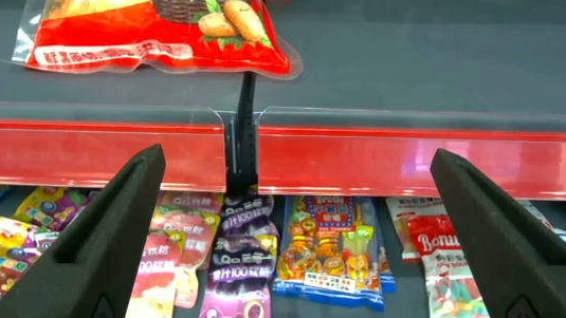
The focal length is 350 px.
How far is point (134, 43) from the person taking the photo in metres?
0.240

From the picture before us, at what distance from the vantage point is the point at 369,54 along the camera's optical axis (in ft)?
0.862

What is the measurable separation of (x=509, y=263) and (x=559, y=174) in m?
0.189

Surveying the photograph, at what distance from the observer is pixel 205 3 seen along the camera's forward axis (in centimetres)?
23.5

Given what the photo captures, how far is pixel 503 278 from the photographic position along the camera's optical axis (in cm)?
8.9

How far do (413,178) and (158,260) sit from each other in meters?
0.469

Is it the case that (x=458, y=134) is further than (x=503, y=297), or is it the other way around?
(x=458, y=134)

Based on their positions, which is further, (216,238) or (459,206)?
(216,238)

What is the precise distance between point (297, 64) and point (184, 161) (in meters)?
0.105

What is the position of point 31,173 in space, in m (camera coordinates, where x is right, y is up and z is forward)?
(-0.170, -0.010, 0.227)

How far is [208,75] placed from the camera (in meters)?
0.241

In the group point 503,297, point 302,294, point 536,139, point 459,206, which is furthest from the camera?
point 302,294

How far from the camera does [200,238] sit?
601 millimetres

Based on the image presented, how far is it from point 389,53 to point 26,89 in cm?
25.8

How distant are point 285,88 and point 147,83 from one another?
0.093 m

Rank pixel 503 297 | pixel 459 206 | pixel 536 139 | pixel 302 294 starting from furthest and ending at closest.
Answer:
pixel 302 294
pixel 536 139
pixel 459 206
pixel 503 297

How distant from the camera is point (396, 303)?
0.552 m

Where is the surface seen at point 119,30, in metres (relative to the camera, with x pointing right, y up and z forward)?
(-0.112, 0.088, 0.236)

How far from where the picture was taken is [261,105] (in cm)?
22.0

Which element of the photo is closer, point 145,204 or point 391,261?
point 145,204

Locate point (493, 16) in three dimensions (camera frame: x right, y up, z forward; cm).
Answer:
(18.1, 12.3, 30.5)

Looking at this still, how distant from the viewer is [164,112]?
0.214 m

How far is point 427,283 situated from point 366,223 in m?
0.136
